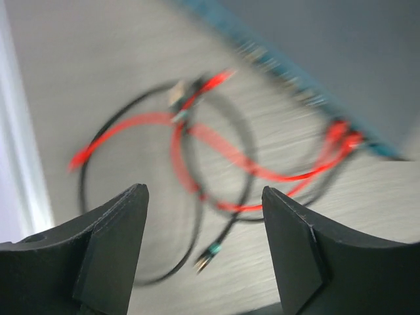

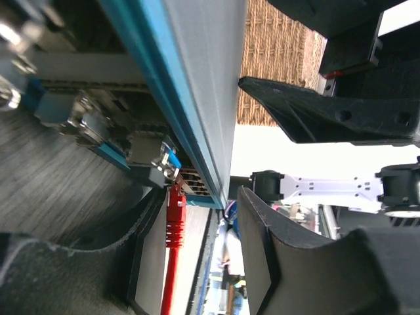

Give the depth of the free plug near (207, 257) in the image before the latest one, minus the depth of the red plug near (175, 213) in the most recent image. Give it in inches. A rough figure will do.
9 inches

